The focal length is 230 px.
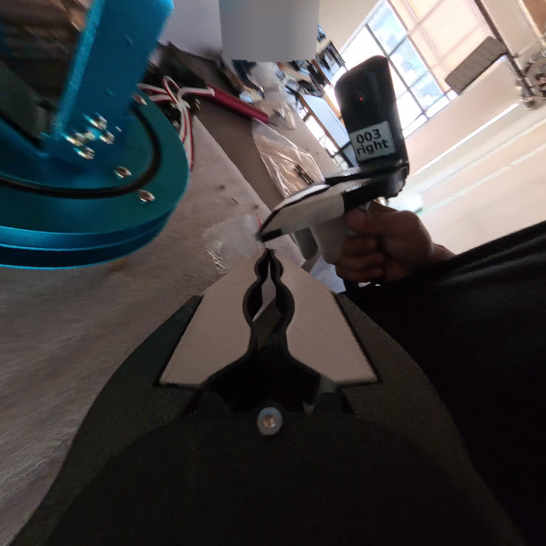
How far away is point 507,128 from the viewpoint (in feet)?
13.82

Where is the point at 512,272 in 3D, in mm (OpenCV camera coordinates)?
(177, -1, 169)

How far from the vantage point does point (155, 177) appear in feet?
0.38

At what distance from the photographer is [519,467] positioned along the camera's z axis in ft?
0.38

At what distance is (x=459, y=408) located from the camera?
0.13 meters

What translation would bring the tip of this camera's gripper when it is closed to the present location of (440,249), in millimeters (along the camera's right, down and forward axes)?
(171, -10, 81)

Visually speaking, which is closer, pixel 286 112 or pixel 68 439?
pixel 68 439

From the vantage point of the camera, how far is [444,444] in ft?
0.17

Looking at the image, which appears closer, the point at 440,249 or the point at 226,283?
the point at 226,283

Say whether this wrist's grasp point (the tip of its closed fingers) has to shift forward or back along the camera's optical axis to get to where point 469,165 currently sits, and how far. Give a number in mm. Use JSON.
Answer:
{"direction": "forward", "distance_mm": 4064}

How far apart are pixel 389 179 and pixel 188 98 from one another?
218 millimetres

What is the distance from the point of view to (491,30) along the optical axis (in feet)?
12.62

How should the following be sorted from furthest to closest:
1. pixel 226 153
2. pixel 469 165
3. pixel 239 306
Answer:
pixel 469 165 > pixel 226 153 > pixel 239 306

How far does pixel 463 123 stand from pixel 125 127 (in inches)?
259.44

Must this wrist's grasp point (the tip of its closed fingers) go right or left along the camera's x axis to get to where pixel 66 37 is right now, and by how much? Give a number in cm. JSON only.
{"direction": "left", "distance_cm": 7.7}

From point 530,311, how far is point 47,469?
27.1cm

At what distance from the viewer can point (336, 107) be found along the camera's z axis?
395.4 cm

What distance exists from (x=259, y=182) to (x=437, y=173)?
5.97 m

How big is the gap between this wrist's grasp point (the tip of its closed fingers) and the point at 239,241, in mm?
25

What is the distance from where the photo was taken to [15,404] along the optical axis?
0.10 meters

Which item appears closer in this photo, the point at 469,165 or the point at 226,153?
the point at 226,153

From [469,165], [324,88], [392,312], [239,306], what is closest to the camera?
[239,306]

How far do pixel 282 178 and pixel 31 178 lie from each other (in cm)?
32.4

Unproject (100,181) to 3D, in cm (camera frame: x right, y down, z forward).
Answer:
(-7.3, -3.9, 9.7)

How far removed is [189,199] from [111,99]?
0.465ft

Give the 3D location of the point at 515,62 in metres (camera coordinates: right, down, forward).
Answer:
(4.140, -3.593, 3.903)

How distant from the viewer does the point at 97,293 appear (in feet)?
0.46
